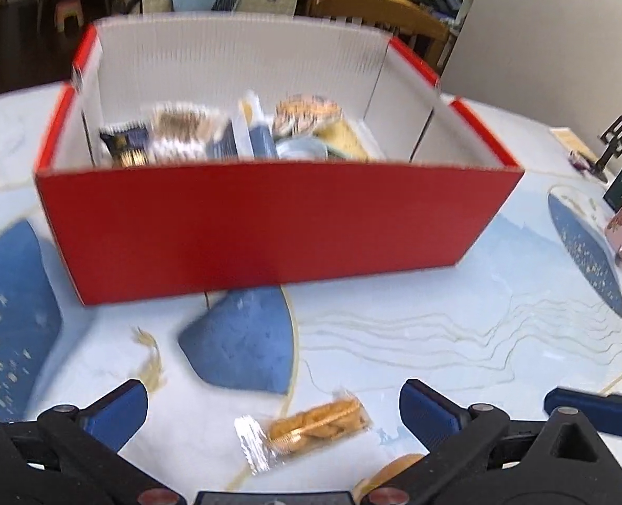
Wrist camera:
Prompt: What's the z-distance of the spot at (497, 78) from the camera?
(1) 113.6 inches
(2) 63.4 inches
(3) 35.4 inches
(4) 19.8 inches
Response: (3) 35.4 inches

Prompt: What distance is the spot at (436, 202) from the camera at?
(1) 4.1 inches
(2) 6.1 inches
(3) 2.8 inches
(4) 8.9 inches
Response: (4) 8.9 inches

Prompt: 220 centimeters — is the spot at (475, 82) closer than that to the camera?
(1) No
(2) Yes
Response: (2) Yes

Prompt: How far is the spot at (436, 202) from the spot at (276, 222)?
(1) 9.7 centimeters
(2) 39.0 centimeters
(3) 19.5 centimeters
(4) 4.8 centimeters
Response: (1) 9.7 centimeters

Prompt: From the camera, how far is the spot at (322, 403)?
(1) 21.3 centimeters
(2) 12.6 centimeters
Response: (1) 21.3 centimeters

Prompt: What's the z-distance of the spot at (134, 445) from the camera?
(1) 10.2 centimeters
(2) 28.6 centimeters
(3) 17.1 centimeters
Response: (3) 17.1 centimeters

